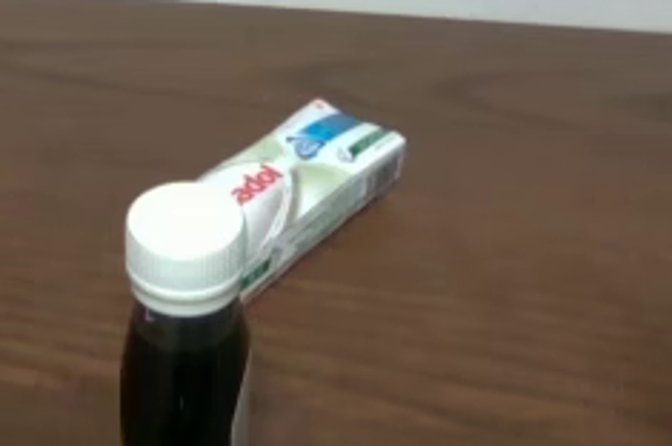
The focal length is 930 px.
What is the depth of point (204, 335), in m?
0.235
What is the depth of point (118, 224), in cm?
41.2
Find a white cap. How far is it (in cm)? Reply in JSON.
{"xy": [190, 247], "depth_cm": 22.6}
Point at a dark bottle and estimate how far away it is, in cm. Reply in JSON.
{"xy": [190, 335], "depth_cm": 23.4}
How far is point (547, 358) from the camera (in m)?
0.346
